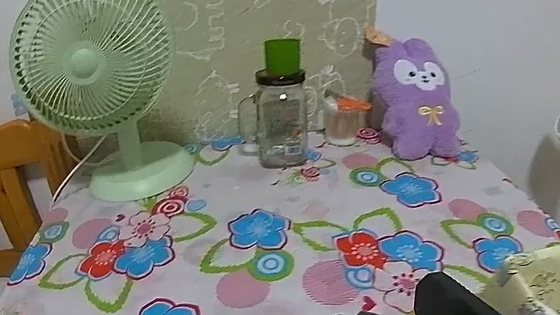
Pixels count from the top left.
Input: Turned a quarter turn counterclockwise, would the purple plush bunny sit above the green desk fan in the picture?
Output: yes
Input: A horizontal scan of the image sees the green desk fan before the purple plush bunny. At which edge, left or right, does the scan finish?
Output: right
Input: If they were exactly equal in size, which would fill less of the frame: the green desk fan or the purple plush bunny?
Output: the purple plush bunny
